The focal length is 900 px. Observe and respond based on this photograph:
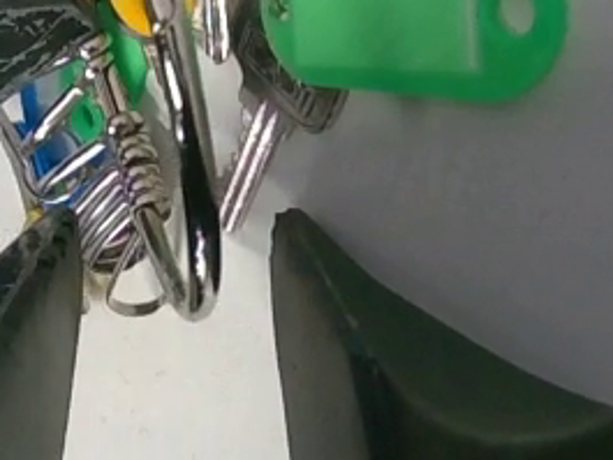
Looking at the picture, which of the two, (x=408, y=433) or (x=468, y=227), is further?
(x=468, y=227)

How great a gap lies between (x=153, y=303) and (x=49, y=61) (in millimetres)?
62

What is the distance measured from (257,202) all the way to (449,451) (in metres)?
0.11

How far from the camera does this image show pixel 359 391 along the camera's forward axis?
81 mm

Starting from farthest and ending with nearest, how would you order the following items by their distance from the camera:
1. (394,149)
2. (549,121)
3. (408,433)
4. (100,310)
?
1. (100,310)
2. (394,149)
3. (549,121)
4. (408,433)

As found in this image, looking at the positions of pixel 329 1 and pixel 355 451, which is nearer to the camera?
pixel 355 451

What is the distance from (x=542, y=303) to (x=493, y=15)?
0.04 metres

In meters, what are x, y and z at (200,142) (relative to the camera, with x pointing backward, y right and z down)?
(-0.149, -0.018, -0.015)

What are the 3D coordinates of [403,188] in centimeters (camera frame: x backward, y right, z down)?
(-13.0, 1.3, -0.6)

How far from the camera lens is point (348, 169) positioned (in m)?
0.14

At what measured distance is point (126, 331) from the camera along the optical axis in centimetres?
22.1

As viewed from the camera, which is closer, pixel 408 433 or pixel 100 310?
pixel 408 433

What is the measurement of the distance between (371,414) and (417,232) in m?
0.06

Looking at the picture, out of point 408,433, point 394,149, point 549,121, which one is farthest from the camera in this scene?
point 394,149

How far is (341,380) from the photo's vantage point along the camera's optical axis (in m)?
0.09

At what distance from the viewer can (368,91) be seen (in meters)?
0.13

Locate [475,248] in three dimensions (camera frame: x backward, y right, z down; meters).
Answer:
(-0.124, 0.022, 0.002)

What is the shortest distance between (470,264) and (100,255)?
0.331 ft

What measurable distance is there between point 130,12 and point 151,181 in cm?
3.5

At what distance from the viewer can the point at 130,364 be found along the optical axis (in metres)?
0.22

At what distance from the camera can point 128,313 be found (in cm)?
21.3

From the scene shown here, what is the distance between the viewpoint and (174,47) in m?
0.15

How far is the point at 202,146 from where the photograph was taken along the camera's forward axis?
14.9cm
